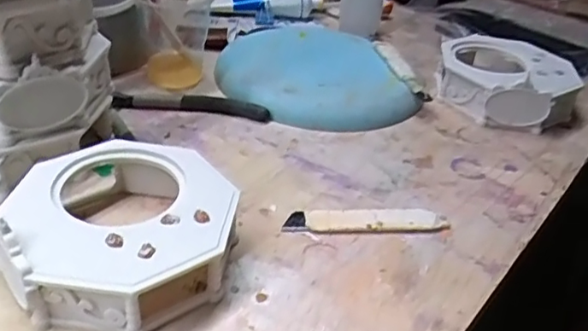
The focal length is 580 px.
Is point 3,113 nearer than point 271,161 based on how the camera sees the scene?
Yes

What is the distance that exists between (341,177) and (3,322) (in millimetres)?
224

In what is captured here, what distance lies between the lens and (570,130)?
19.67 inches

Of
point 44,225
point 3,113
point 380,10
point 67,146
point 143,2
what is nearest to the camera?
point 44,225

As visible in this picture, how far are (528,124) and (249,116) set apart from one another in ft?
0.75

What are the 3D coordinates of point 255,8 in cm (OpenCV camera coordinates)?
(-4.2, -17.1, 63.1)

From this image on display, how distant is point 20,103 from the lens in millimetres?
325

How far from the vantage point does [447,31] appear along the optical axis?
0.64 metres

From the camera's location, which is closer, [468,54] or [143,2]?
[143,2]

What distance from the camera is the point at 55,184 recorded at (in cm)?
31.4

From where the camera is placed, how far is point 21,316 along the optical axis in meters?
0.28

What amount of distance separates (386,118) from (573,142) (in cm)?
15.8

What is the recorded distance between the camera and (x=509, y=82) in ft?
1.54

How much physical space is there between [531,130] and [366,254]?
0.22m

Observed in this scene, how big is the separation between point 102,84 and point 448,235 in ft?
0.81

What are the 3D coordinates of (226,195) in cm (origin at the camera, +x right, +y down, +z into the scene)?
(-3.7, 1.7, 31.9)

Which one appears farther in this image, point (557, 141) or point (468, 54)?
point (468, 54)

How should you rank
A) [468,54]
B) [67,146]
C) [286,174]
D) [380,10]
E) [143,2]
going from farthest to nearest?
[380,10] → [468,54] → [143,2] → [286,174] → [67,146]

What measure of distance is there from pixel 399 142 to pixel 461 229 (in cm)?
10.5

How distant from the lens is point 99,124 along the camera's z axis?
411 mm

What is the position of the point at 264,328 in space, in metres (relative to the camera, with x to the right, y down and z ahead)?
(-0.015, 0.081, 0.289)

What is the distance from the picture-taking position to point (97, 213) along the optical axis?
13.83 inches

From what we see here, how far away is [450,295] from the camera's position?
0.32 m
